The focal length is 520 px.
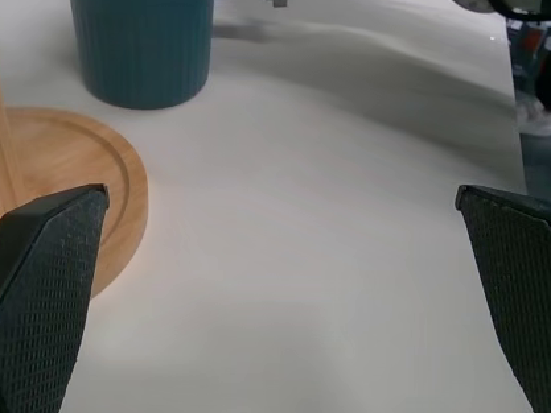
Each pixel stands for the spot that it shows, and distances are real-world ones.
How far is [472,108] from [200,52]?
181mm

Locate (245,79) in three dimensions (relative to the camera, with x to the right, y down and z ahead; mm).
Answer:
(-20, -83, 336)

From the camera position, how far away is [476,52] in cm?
40.7

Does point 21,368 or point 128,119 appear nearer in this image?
point 21,368

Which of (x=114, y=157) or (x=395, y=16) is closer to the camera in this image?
(x=114, y=157)

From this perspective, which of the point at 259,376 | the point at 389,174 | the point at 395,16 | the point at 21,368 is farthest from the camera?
the point at 395,16

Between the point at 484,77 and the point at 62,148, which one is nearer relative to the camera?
the point at 62,148

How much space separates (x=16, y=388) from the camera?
6.3 cm

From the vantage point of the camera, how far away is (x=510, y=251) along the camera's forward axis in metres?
0.088

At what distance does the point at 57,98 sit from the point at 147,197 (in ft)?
0.366

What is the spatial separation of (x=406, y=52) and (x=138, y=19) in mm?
215

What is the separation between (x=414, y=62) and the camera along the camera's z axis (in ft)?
1.251

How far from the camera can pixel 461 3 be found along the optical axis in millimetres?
345

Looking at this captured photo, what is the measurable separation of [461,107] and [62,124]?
24.9 centimetres

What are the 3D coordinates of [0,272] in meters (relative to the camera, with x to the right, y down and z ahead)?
(-0.035, 0.008, 0.064)

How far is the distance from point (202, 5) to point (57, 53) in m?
0.114

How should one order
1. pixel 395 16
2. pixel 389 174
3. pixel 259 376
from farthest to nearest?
1. pixel 395 16
2. pixel 389 174
3. pixel 259 376

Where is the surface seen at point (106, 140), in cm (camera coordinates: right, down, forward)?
(-8.5, -3.3, 25.4)

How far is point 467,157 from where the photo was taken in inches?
12.21

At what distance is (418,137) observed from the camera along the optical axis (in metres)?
0.317

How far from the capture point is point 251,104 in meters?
0.316

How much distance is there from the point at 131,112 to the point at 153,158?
4.3 cm

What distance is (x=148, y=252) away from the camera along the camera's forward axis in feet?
0.748
